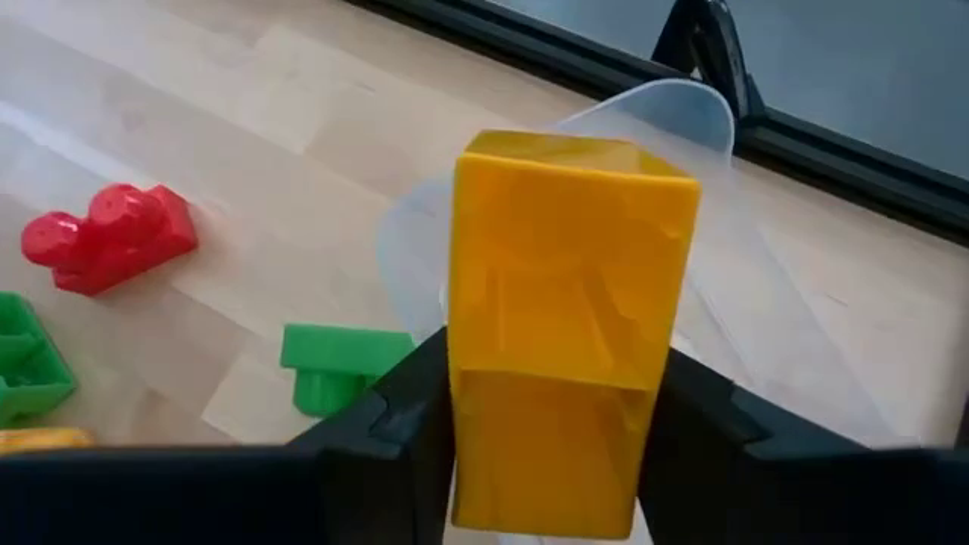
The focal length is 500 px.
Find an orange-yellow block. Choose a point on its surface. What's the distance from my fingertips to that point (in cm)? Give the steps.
Where the fingertips would meet: pixel (530, 356), depth ≈ 10.9 cm
Orange-yellow block: pixel (563, 327), depth ≈ 7.2 cm
Forward = object depth − fingertip depth = 7.2 − 10.9 = -3.7 cm
Right of the fingertips ≈ 0.1 cm
Down from the fingertips ≈ -1.0 cm
Total distance = √(forward² + right² + down²) = √((-3.7)² + 0.1² + (-1.0)²) = 3.8 cm
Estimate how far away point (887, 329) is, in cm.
23.3
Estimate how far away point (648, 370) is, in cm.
7.3
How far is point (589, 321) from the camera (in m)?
0.072
